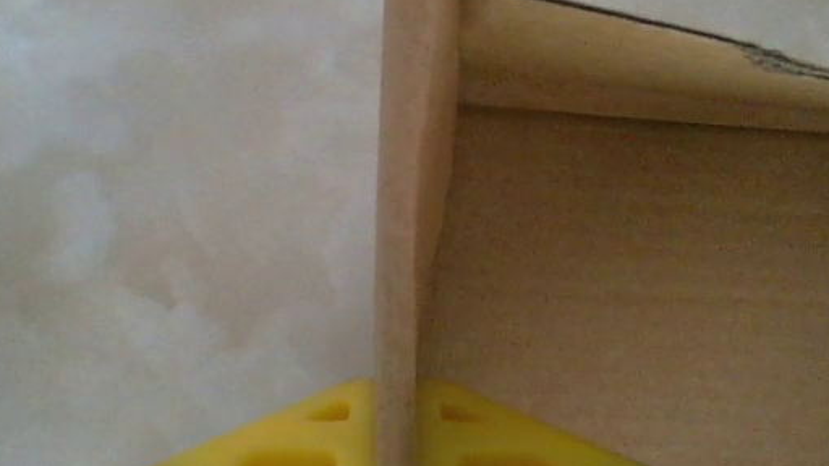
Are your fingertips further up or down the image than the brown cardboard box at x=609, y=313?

down

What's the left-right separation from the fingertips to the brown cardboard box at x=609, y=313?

0.038 metres to the right

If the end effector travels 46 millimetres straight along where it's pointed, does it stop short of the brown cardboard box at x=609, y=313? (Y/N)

N

